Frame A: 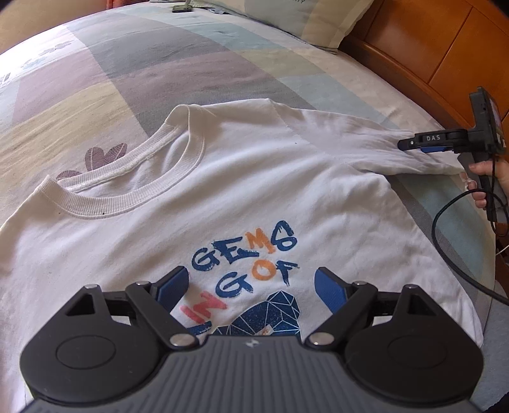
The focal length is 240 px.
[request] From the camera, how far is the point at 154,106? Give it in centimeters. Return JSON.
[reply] {"value_cm": 24.6}
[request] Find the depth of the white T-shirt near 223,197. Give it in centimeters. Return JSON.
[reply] {"value_cm": 19.7}
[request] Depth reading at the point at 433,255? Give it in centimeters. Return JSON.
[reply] {"value_cm": 22.0}
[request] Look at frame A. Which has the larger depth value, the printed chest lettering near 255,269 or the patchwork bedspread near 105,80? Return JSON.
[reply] {"value": "patchwork bedspread"}
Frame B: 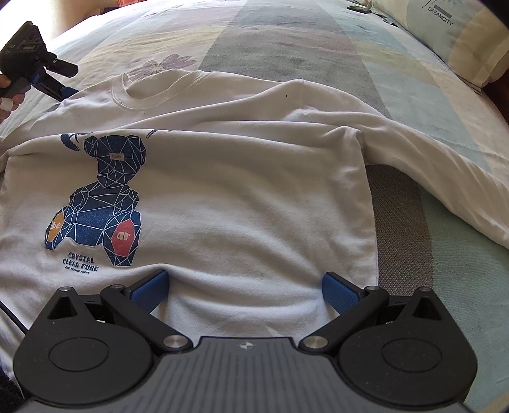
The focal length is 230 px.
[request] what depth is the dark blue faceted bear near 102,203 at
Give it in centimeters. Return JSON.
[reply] {"value_cm": 16.8}
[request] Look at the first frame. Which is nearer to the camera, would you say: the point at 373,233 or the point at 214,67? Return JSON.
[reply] {"value": "point at 373,233"}
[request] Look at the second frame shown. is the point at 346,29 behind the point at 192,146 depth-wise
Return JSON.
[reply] {"value": true}
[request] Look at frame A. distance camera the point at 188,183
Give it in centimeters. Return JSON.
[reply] {"value_cm": 19.6}
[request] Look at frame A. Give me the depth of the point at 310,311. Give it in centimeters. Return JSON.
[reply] {"value_cm": 16.3}
